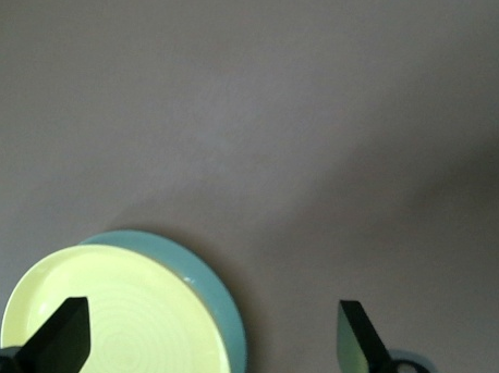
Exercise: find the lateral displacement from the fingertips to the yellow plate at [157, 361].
Left 2.0 in
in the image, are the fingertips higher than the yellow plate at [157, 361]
Yes
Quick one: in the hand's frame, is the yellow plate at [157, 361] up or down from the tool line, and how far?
Down 4.0 in
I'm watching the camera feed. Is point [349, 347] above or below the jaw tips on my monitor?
Below
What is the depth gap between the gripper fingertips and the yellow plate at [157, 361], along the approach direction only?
Around 4.8 in
